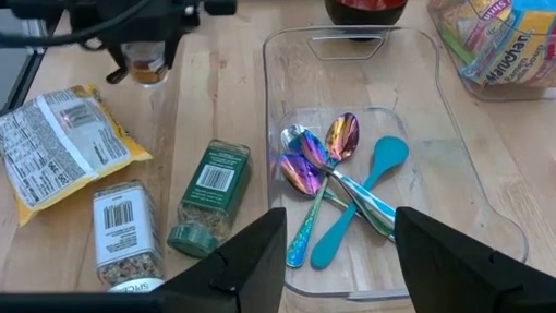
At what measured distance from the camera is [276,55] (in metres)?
0.483

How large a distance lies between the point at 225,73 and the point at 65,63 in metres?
0.210

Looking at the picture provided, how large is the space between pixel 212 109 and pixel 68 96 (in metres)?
0.150

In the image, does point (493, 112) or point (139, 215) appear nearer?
point (139, 215)

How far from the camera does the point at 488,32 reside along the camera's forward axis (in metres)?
0.432

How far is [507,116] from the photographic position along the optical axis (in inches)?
16.08

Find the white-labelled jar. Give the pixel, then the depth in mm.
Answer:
[124,236], 296 mm

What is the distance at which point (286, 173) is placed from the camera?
1.149 feet

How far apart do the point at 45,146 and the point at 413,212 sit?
0.369 m

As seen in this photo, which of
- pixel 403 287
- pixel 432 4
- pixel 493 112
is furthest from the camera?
pixel 432 4

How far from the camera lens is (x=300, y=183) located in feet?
1.134

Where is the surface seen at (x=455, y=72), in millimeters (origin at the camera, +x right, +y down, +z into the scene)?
(238, -113, 455)

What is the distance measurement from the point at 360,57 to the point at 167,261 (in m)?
0.348

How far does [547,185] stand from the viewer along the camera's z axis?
0.352 m

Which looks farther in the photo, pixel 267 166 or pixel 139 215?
pixel 267 166

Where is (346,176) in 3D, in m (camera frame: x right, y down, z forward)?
(0.073, 0.021, 0.369)

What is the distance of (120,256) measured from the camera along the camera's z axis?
0.939 feet

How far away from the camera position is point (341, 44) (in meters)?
0.492

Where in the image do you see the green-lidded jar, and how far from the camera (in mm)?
(208,193), 316 mm
